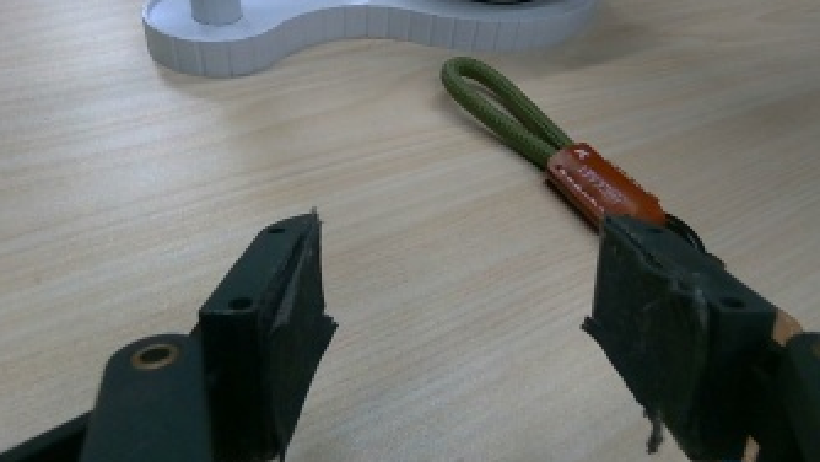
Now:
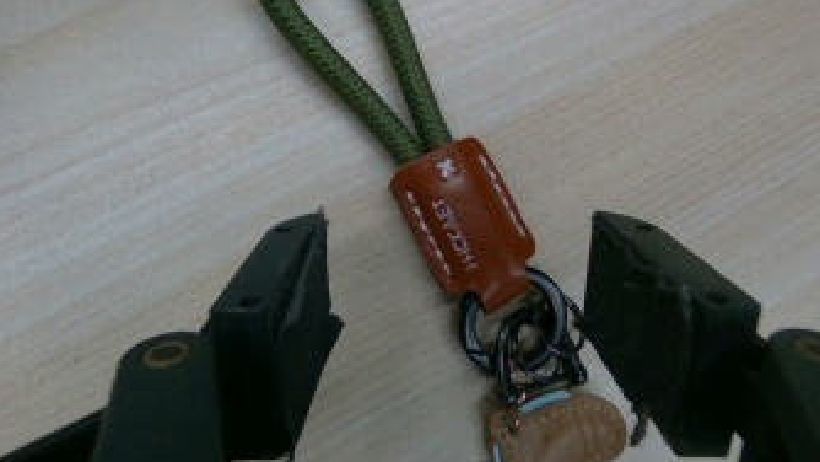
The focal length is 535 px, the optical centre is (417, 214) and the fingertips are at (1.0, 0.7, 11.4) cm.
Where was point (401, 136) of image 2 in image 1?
[545, 148]
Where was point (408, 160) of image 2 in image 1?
[554, 155]
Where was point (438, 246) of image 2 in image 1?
[591, 196]
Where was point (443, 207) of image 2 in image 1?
[587, 172]
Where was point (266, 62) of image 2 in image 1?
[450, 127]
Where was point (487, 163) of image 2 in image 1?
[606, 157]
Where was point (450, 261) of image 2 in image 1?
[604, 204]
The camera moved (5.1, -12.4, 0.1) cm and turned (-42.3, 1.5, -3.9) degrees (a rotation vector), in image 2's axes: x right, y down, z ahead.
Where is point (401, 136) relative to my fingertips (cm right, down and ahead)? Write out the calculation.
Same point in image 1: (545, 148)
Lens distortion: small
Corrected for the turn = (545, 148) rotated by (42.3, -1.5, 3.9) degrees = (615, -388)
Disparity in y = -388 − 136 = -524 px
Pixels from centre = -388 − 214 = -602 px
Depth = (focal length × move down − pixels from centre × move ahead) ÷ disparity = (535 × (-12.4) − (-602) × 0.1) ÷ (-524) = (-6634 − (-60.2)) ÷ (-524) = -6573.8 ÷ (-524) = 12.5 cm
Right of the camera = (x − centre x) × depth ÷ focal length = (401 − 417) × 12.5 ÷ 535 = -0.4 cm
Down from the camera = (y − centre y) × depth ÷ focal length = (136 − 214) × 12.5 ÷ 535 = -1.8 cm
Offset = (right, down, depth) − fingertips = (-0.4, -1.8, 12.5) − (1.0, 0.7, 11.4) = (-1.4, -2.5, 1.1) cm
Between the fingers? no
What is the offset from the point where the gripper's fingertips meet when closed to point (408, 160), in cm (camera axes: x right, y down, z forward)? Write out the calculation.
Same point in image 1: (554, 155)
Lens distortion: small
Corrected for the turn = (554, 155) rotated by (42.3, -1.5, 3.9) degrees = (625, -371)
Disparity in y = -371 − 160 = -531 px
Pixels from centre = -371 − 214 = -585 px
Depth = (focal length × move down − pixels from centre × move ahead) ÷ disparity = (535 × (-12.4) − (-585) × 0.1) ÷ (-531) = (-6634 − (-58.5)) ÷ (-531) = -6575.5 ÷ (-531) = 12.4 cm
Right of the camera = (x − centre x) × depth ÷ focal length = (408 − 417) × 12.4 ÷ 535 = -0.2 cm
Down from the camera = (y − centre y) × depth ÷ focal length = (160 − 214) × 12.4 ÷ 535 = -1.3 cm
Offset = (right, down, depth) − fingertips = (-0.2, -1.3, 12.4) − (1.0, 0.7, 11.4) = (-1.2, -2.0, 1.0) cm
Between the fingers? no
